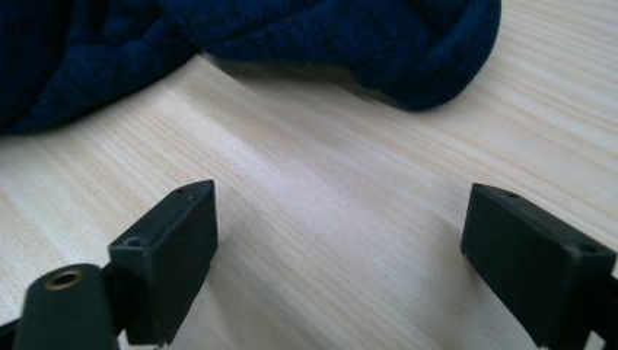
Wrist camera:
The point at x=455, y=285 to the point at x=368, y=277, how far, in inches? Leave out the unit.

1.1

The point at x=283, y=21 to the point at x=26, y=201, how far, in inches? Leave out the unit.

4.4

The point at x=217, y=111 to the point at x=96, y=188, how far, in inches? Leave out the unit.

2.1

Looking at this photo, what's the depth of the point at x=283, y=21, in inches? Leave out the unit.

4.5

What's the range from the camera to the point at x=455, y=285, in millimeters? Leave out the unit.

100

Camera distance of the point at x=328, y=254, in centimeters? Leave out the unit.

10.4

